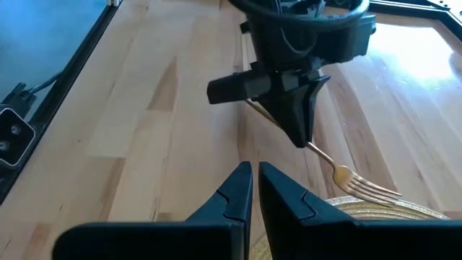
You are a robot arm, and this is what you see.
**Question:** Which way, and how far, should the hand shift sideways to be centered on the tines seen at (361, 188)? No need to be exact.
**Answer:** Right by 0.13 meters

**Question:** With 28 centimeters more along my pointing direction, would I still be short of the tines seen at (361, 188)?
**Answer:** No

